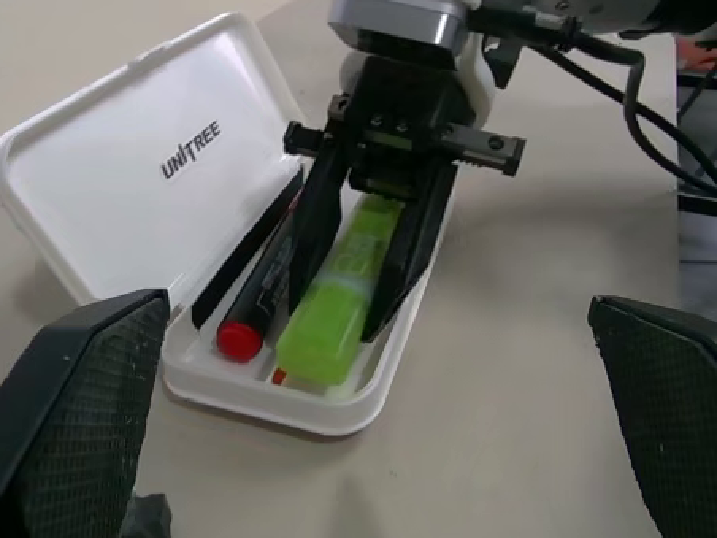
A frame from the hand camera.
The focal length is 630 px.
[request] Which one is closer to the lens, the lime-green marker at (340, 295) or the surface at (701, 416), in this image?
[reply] the surface at (701, 416)
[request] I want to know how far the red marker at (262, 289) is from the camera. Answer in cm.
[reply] about 24 centimeters
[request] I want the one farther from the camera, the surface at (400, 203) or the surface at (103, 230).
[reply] the surface at (400, 203)
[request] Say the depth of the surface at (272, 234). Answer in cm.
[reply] about 29 centimeters
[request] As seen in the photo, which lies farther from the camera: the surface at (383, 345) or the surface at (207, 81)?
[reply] the surface at (207, 81)
